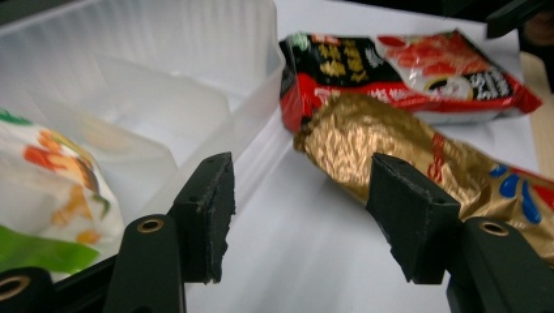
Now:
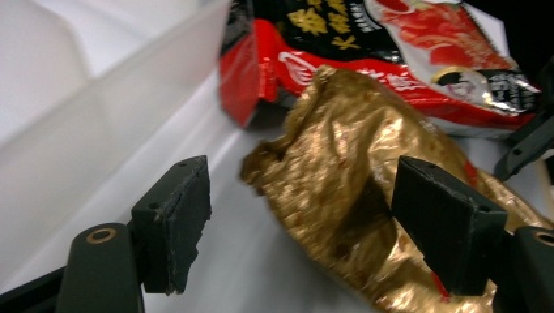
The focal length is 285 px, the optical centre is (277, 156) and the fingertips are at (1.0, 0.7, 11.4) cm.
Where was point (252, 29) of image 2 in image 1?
[296, 80]
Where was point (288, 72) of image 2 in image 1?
[319, 100]
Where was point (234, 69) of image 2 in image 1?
[289, 104]
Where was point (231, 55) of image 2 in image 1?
[287, 96]
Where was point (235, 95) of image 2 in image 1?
[290, 118]
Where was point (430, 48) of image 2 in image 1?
[422, 67]
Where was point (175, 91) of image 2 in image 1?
[257, 122]
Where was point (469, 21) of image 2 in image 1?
[462, 42]
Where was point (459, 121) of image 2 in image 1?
[444, 112]
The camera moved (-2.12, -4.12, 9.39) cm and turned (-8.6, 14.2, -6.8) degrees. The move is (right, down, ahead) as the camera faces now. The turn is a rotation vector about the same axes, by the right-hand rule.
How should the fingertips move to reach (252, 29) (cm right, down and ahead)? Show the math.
Same point in image 1: (296, 80)
Lens distortion: small
With the camera's turn undone = (296, 80) rotated by (8.6, -14.2, 6.8) degrees = (236, 29)
Disparity in x = 236 - 252 = -16 px
Pixels from centre = 236 - 277 = -41 px
Depth = (focal length * move right - pixels from centre * move ahead) / disparity = (285 * (-2.12) - (-41) * 9.39) / (-16) = (-604.2 - (-384.99)) / (-16) = -219.21 / (-16) = 13.7 cm
Right of the camera = (x - centre x) * depth / focal length = (252 - 277) * 13.7 / 285 = -1.2 cm
Down from the camera = (y - centre y) * depth / focal length = (29 - 156) * 13.7 / 285 = -6.1 cm
From the fingertips = (right, down, depth) - fingertips = (-1.2, -6.1, 13.7) - (1.0, 0.7, 11.4) = (-2.2, -6.8, 2.3) cm
If I closed now, would that point be between the fingertips? no
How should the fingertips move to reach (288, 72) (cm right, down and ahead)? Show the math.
Same point in image 1: (319, 100)
Lens distortion: small
With the camera's turn undone = (319, 100) rotated by (8.6, -14.2, 6.8) degrees = (257, 56)
Disparity in x = 257 - 288 = -31 px
Pixels from centre = 257 - 277 = -20 px
Depth = (focal length * move right - pixels from centre * move ahead) / disparity = (285 * (-2.12) - (-20) * 9.39) / (-31) = (-604.2 - (-187.8)) / (-31) = -416.4 / (-31) = 13.4 cm
Right of the camera = (x - centre x) * depth / focal length = (288 - 277) * 13.4 / 285 = 0.5 cm
Down from the camera = (y - centre y) * depth / focal length = (72 - 156) * 13.4 / 285 = -3.9 cm
From the fingertips = (right, down, depth) - fingertips = (0.5, -3.9, 13.4) - (1.0, 0.7, 11.4) = (-0.5, -4.6, 2.0) cm
If I closed now, would that point be between the fingertips? no
